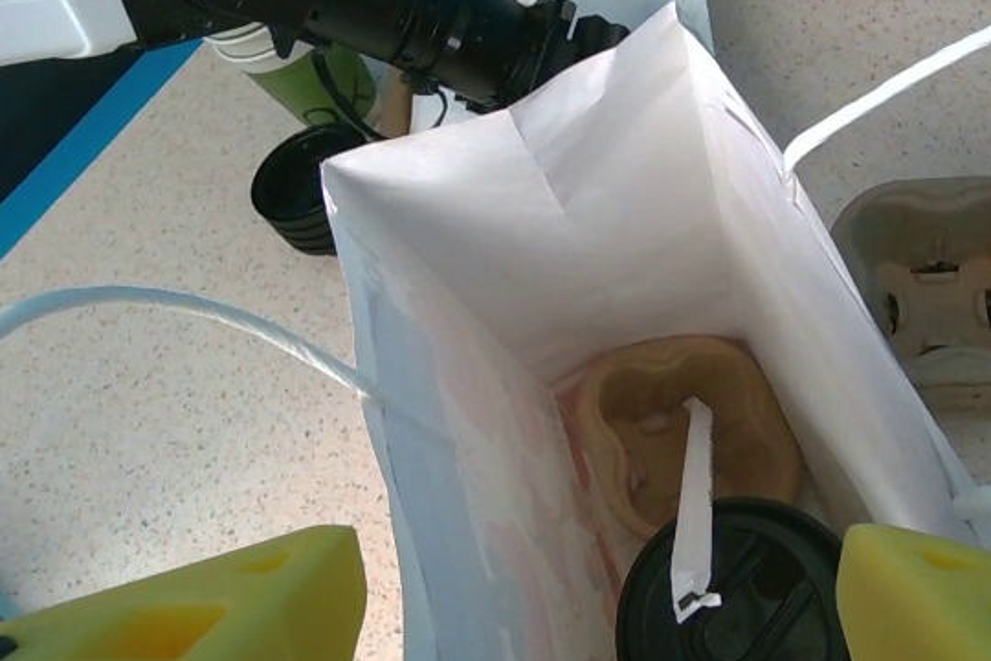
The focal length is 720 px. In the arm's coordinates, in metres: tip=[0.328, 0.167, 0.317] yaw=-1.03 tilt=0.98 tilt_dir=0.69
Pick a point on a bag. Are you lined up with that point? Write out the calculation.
Bag: pixel (551, 195)
Spot straight below the gripper: (692, 623)
Gap right in the picture ≈ -0.034 m
Gap up in the picture ≈ 0.124 m
Picture right, in the arm's axes = (cos(yaw), sin(yaw)) = (cos(-1.03), sin(-1.03)) = (0.515, -0.857)
Picture up, in the arm's axes = (-sin(yaw), cos(yaw)) = (0.857, 0.515)
Move = gap right × picture right + gap up × picture up = -0.034 × (0.515, -0.857) + 0.124 × (0.857, 0.515) = (0.089, 0.093) m
Goal = tip + move = (0.328, 0.167) + (0.089, 0.093) = (0.417, 0.260) m
Distance to move = √(0.089² + 0.093²) = 0.129 m
Lined up (within 0.02 m)? 0.129 ≥ 0.02, so no
